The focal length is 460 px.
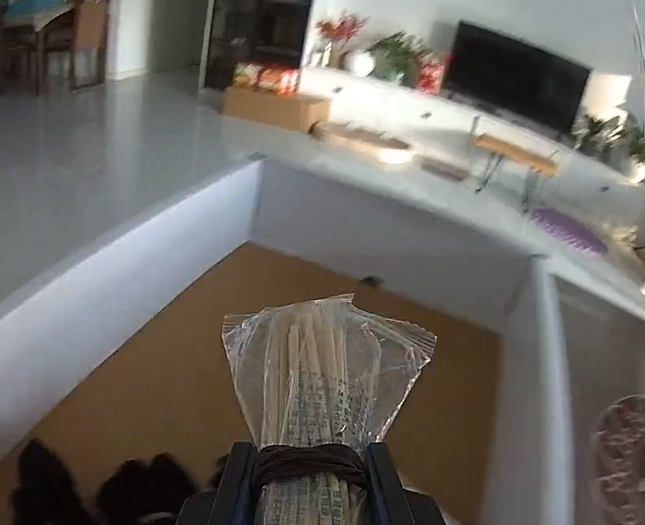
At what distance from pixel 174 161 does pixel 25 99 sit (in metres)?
2.196

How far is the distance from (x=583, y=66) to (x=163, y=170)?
2.553 metres

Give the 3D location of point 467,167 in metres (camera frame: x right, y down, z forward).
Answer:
(0.917, -0.629, 2.805)

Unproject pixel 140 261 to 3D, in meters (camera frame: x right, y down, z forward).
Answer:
(-0.134, -0.004, 0.322)

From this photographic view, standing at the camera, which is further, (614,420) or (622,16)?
(622,16)

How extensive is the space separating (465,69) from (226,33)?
68.30 inches

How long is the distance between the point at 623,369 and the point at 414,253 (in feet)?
0.963

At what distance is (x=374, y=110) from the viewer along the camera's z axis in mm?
2912

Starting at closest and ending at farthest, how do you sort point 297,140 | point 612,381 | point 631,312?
point 612,381, point 631,312, point 297,140

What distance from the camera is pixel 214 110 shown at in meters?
3.143

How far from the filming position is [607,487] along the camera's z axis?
295 millimetres

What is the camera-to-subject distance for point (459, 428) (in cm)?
32.7

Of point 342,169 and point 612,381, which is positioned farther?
point 342,169

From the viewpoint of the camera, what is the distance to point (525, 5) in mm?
2445

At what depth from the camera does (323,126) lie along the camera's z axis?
2.837 meters

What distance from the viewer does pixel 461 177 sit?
2.712 metres

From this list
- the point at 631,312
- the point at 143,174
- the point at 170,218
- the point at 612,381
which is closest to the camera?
the point at 170,218

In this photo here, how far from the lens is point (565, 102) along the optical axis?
8.299ft

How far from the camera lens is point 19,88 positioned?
334.7 centimetres

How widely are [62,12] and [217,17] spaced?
1.396m

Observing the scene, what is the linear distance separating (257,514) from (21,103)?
419.0 centimetres

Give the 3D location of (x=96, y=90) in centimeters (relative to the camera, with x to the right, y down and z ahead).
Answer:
(-192.3, -157.9, 350.2)

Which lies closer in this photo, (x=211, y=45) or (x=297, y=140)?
(x=297, y=140)
